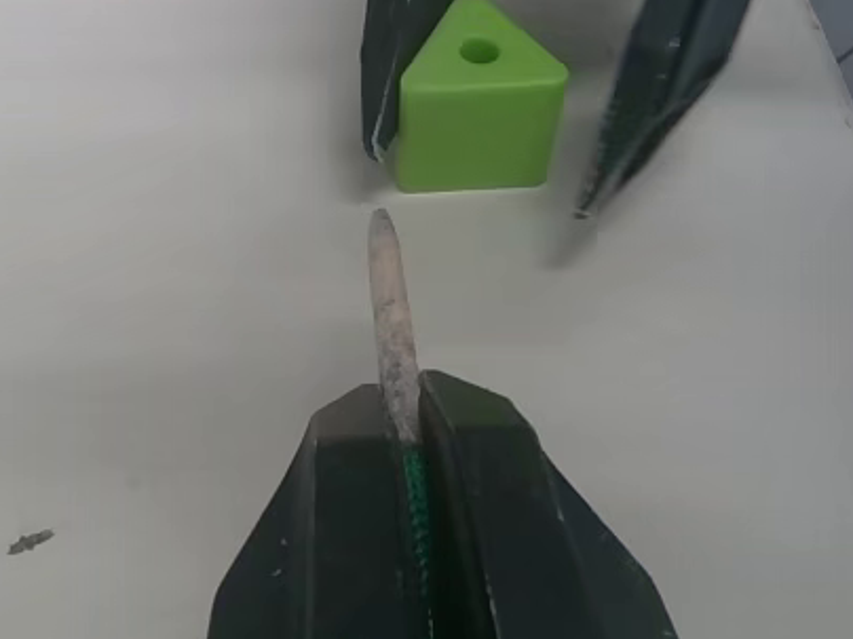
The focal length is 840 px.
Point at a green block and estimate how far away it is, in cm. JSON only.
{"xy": [480, 95], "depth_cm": 15.2}
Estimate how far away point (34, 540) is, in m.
0.13
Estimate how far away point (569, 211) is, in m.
0.17
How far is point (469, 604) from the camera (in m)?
0.06
